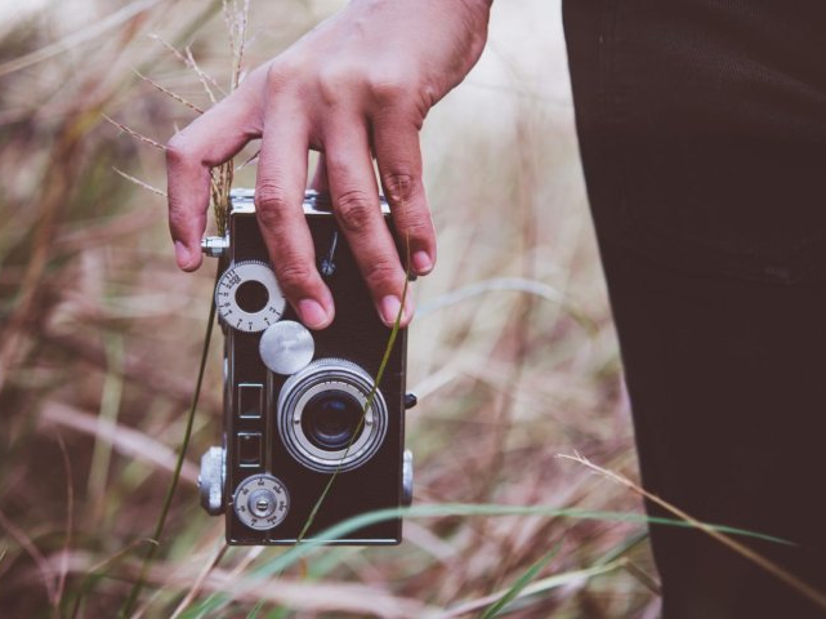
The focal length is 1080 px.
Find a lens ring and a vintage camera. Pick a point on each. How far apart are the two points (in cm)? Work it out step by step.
Lens ring: pixel (315, 397), depth ≈ 39.7 cm
Vintage camera: pixel (304, 396), depth ≈ 39.6 cm
Offset across the image ≈ 0.4 cm
Depth offset = 39.7 - 39.6 = 0.1 cm
Distance = sqrt(offset across the image^2 + depth offset^2) = sqrt(0.4^2 + 0.1^2) = 0.4 cm
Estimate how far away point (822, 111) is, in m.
0.344
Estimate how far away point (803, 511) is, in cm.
39.0
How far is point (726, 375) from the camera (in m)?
0.391
